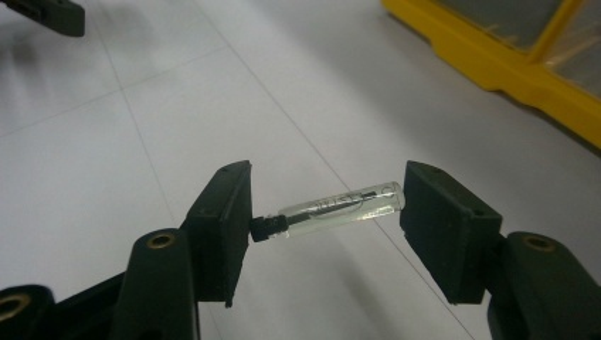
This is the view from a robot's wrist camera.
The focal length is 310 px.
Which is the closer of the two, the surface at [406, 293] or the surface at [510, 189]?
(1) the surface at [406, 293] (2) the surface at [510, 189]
(1)
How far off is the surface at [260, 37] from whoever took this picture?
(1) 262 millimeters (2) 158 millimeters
(1)
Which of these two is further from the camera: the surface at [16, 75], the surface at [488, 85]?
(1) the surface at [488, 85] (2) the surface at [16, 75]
(2)
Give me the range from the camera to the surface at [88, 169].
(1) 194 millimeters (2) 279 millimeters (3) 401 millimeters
(1)
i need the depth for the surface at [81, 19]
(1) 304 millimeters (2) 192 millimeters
(2)
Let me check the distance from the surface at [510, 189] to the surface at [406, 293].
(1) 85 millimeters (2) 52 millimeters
(1)
